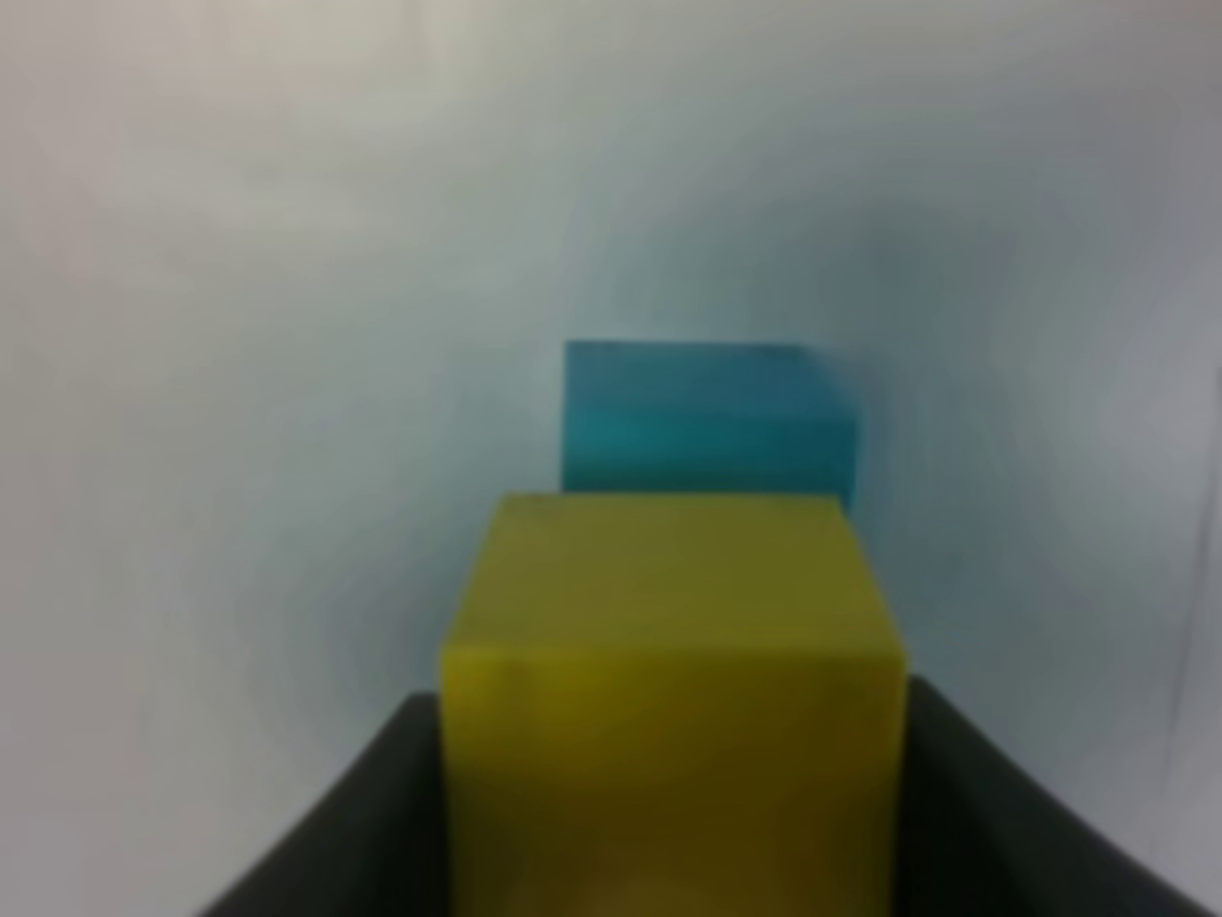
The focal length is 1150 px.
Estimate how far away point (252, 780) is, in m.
0.206
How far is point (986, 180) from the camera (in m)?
0.185
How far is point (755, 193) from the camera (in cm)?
18.3
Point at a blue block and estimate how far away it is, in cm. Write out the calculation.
Position in the image: (707, 419)
Edge pixels: (565, 411), (857, 429)
Size in the image = √((857 − 565)² + (429 − 411)²) = 293 px
Physical size ≈ 3.8 cm
Depth = focal length × physical size ÷ size in the image = 1150 × 3.8 ÷ 293 = 14.9 cm
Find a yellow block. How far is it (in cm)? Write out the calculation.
Position in the image: (673, 669)
Edge pixels: (443, 705), (904, 705)
Size in the image = 904 − 443 = 461 px
Physical size ≈ 4.3 cm
Depth = focal length × physical size ÷ size in the image = 1150 × 4.3 ÷ 461 = 10.7 cm
